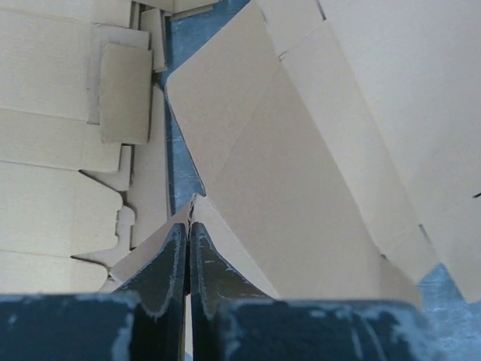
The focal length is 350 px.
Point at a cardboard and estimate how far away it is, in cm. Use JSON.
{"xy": [125, 61], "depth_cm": 30.4}
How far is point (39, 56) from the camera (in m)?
0.32
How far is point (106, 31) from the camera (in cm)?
29.7
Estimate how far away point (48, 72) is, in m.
0.33
